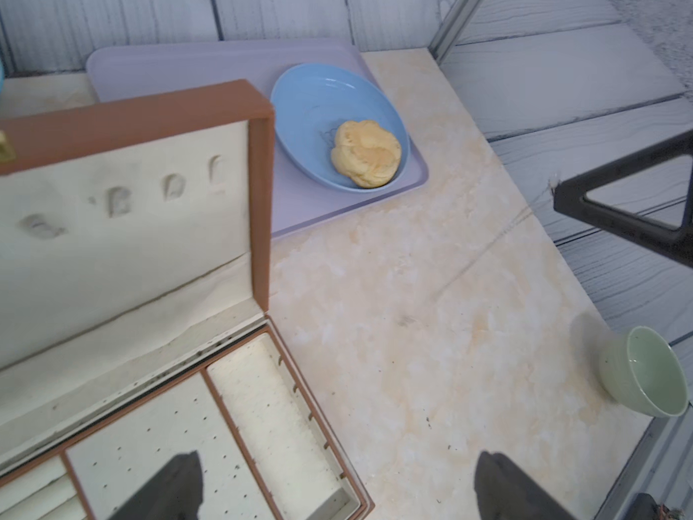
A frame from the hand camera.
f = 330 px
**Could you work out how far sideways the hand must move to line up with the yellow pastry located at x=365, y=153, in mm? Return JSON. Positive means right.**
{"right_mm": 47}

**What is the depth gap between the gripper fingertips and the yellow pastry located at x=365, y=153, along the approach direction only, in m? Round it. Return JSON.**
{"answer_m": 0.38}

